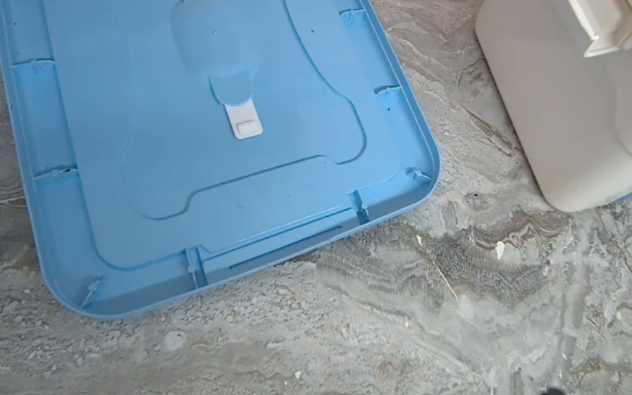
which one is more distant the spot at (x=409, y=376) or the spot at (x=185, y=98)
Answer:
spot at (x=185, y=98)
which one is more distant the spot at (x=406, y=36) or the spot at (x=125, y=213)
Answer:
spot at (x=406, y=36)
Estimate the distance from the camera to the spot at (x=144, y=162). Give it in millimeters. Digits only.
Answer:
323
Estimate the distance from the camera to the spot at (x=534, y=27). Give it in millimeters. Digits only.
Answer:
305
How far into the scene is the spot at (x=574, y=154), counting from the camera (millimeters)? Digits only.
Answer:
296
